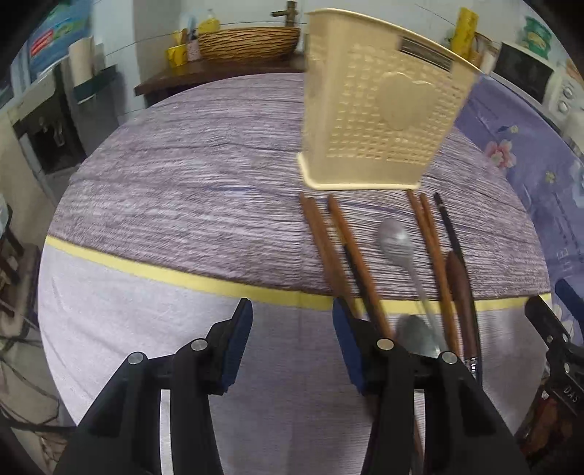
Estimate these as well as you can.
Along the camera's viewing axis, how much farther is the surface at (437, 138) than the surface at (325, 359)?
A: 5.6 centimeters
B: 3.7 centimeters
C: 8.5 centimeters
D: 12.7 centimeters

B

Which one is less deep in the scene, the surface at (399, 80) or the surface at (173, 174)?
A: the surface at (399, 80)
B: the surface at (173, 174)

A

Could you estimate how far the surface at (200, 266) is from the camera?
A: 3.2 centimeters
B: 31.9 centimeters
C: 6.9 centimeters
D: 14.9 centimeters

D

Estimate the distance from the camera to the surface at (151, 114).
A: 18.8 centimeters
B: 29.7 centimeters

B

Tell me if the surface at (266, 208) is nearer to the camera than 10 centimeters.
A: No
B: Yes

A

